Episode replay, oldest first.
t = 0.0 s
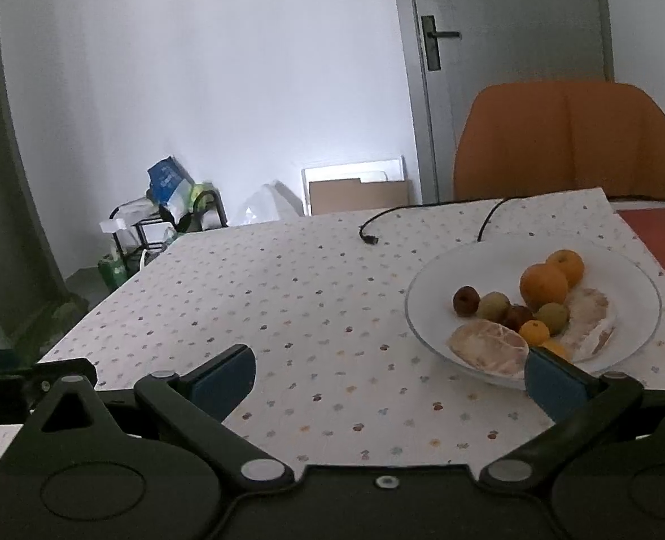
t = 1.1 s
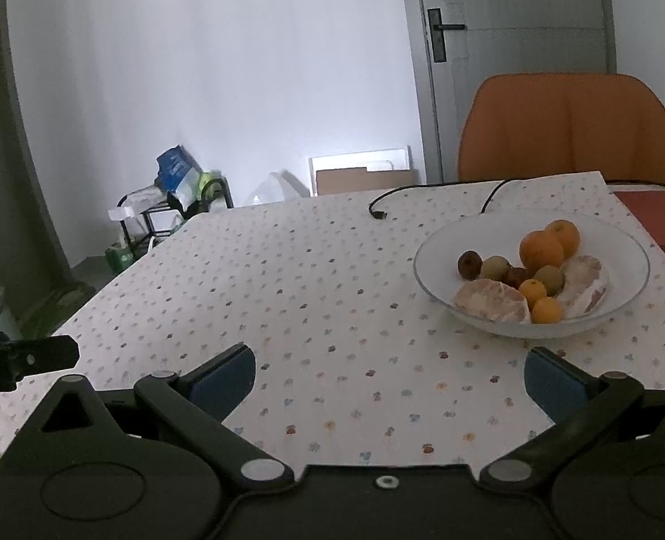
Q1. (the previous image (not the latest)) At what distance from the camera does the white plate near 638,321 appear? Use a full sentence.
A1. The estimated depth of the white plate near 638,321 from the camera is 24.6 centimetres.

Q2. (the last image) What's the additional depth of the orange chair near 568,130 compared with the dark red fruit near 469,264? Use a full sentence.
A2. Relative to the dark red fruit near 469,264, the orange chair near 568,130 is further back by 33.2 centimetres.

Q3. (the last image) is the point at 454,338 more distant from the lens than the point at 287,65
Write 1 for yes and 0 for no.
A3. 0

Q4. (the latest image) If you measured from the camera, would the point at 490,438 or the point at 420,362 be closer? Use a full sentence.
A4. Between the point at 490,438 and the point at 420,362, the one closer to the camera is the point at 490,438.

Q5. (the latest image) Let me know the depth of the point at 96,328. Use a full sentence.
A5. The depth of the point at 96,328 is 43.8 centimetres.

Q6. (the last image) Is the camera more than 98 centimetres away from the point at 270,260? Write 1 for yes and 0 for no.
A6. 0

